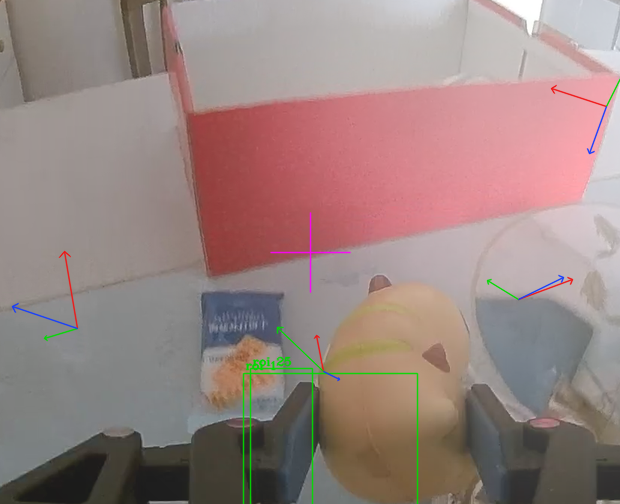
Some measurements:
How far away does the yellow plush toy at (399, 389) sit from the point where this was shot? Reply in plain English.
The yellow plush toy at (399, 389) sits about 12.9 cm away.

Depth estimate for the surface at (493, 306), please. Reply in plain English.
It's about 30.9 cm away.

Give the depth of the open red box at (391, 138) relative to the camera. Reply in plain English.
Estimated at 30.0 cm.

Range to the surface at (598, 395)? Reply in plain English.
It's 25.9 cm away.

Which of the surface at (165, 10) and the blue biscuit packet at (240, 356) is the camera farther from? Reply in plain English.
the surface at (165, 10)

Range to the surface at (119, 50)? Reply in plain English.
110.8 cm from the camera.

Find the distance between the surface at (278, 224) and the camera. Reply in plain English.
About 31.8 cm.

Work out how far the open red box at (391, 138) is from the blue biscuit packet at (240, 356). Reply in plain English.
Around 14.0 cm.

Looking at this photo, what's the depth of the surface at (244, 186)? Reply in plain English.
The depth is 29.5 cm.

